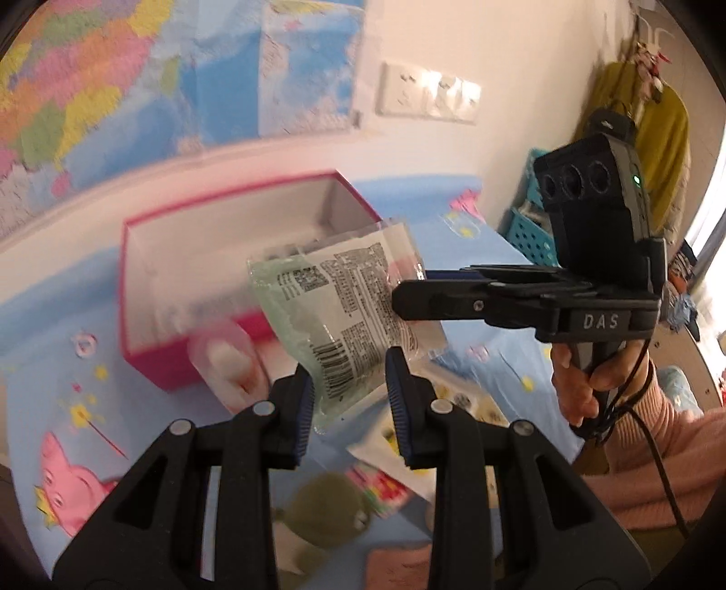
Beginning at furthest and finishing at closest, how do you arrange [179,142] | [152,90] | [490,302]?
[179,142] → [152,90] → [490,302]

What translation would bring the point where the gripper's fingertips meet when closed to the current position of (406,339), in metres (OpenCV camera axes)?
(0.027, -0.009, 0.007)

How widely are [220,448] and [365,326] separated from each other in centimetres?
8.5

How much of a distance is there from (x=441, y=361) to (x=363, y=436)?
122 millimetres

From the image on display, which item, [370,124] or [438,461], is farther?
[370,124]

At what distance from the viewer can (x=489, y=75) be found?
14.39 inches

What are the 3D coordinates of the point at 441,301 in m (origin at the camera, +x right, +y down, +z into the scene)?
(0.041, 0.006, 0.126)

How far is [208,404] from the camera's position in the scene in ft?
0.756

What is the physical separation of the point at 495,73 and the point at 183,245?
608 millimetres

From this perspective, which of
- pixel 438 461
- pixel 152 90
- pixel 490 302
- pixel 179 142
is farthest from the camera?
pixel 179 142

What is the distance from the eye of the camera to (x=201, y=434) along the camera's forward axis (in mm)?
66

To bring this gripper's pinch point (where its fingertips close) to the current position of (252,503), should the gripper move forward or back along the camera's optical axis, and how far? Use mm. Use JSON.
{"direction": "back", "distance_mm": 88}

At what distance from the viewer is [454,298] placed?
0.403 feet

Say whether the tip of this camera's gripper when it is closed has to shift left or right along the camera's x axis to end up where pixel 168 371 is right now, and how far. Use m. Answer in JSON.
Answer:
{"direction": "left", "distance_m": 0.161}

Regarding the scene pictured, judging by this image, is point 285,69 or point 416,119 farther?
point 416,119

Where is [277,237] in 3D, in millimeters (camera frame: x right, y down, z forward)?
(-104, -70, 370)

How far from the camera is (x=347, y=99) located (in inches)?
12.22

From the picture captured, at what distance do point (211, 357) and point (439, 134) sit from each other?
48.4 cm

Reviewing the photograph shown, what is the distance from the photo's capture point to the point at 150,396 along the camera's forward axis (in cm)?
21.8

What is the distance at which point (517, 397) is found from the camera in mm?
270

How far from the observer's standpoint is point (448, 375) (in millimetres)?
249

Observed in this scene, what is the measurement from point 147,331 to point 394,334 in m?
0.248

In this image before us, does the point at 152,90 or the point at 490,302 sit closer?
the point at 490,302

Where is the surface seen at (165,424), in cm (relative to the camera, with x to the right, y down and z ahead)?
(-18.3, 13.2, 20.4)

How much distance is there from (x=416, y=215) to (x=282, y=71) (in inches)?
13.17

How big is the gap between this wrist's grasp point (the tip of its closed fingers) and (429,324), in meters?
0.046

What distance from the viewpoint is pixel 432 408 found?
0.075 m
